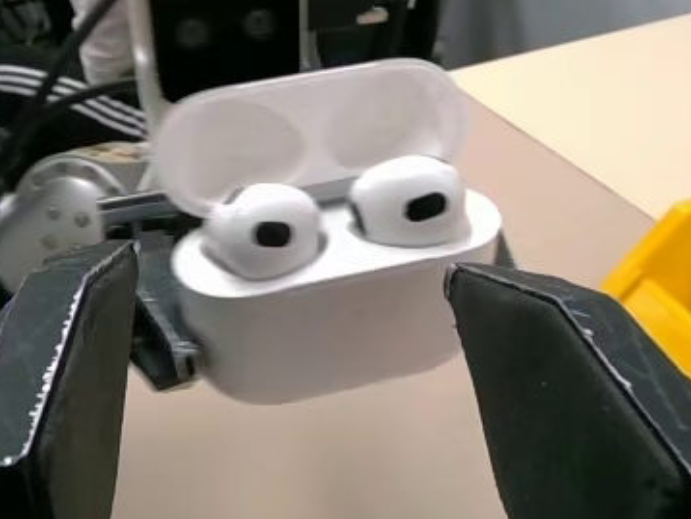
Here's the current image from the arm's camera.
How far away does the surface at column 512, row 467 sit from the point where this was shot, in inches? 3.6 in
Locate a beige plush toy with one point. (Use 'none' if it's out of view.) none
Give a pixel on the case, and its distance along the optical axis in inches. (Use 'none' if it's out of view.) column 317, row 296, 5.5 in
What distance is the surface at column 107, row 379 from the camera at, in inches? 3.0 in
